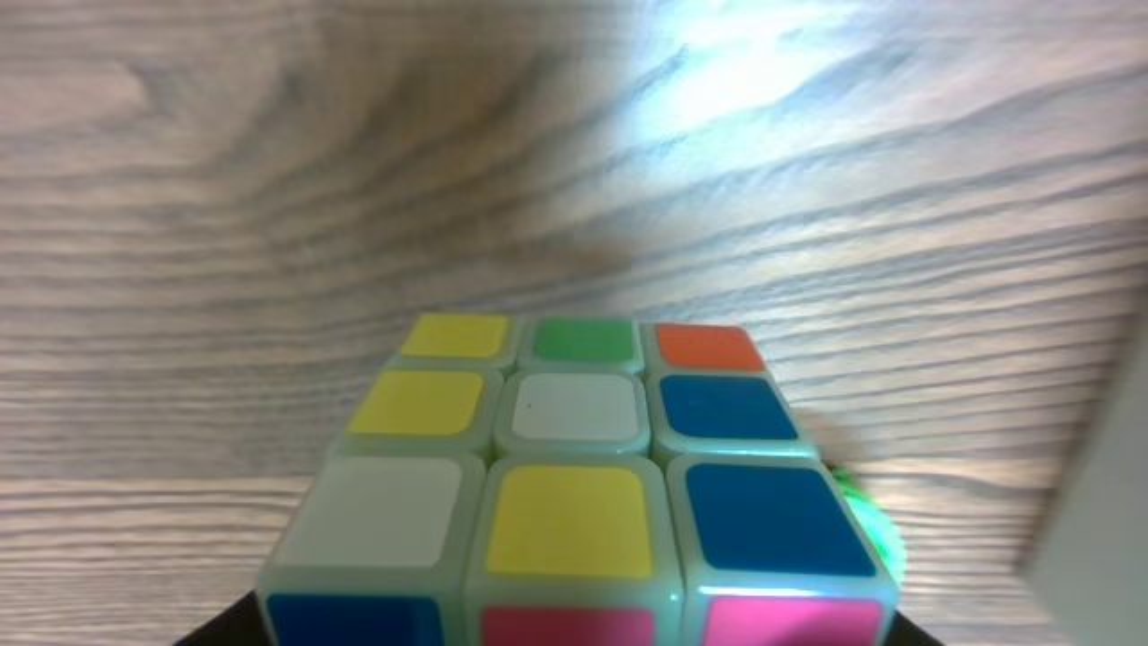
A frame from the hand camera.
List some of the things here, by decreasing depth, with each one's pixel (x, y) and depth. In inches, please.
1. green plastic object: [879, 528], 6.4 in
2. green plastic object: [547, 341], 3.8 in

